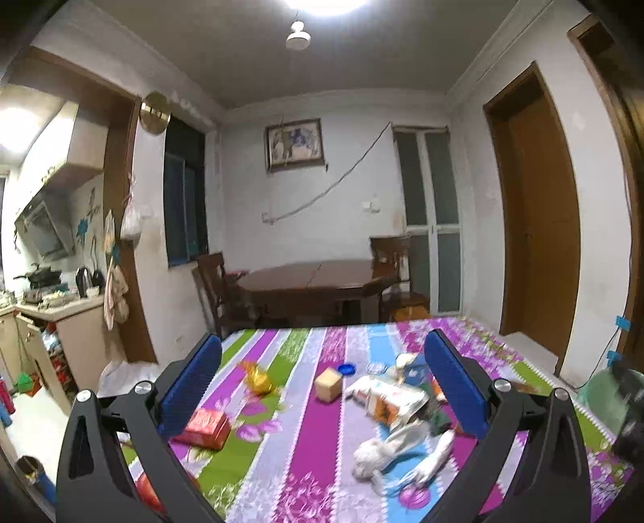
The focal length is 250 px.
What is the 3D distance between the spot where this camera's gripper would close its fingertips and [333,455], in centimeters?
24.9

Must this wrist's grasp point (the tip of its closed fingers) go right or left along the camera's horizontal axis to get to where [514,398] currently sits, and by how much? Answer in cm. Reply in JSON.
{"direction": "right", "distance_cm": 6.1}

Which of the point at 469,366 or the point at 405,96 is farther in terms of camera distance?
the point at 405,96

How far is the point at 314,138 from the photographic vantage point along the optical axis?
2.287 meters

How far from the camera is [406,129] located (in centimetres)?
225.6

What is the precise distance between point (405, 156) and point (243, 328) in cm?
228.4

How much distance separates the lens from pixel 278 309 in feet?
4.595

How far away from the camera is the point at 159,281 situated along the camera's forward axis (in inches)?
57.09

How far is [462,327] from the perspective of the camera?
613 millimetres

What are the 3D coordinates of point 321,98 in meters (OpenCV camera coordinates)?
(-0.029, -1.813, 2.228)

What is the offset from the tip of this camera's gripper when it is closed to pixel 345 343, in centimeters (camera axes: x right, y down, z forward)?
(5.4, 16.7, 49.7)

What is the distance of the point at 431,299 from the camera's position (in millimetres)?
2498

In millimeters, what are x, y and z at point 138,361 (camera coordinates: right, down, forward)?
(-1243, 638, 1218)

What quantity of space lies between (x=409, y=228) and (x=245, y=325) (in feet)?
5.984

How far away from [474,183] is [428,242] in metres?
0.844

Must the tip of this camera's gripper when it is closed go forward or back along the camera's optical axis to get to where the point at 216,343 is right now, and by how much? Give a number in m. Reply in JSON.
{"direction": "back", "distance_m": 0.029}

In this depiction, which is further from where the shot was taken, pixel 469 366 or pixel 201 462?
pixel 201 462

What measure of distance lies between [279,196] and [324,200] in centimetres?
45.6

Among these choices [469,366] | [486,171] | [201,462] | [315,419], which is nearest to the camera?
[469,366]

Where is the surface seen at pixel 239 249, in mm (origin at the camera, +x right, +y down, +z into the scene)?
(-899, -182, 2508)

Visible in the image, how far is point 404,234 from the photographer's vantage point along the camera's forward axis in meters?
2.378

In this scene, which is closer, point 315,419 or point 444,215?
point 315,419

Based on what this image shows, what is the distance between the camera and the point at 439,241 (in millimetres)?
2413

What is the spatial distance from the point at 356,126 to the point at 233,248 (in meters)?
1.823

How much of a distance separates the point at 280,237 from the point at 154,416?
2466mm

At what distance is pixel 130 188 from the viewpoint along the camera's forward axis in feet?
3.649

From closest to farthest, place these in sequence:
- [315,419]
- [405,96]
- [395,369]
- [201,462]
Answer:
[201,462] → [315,419] → [395,369] → [405,96]
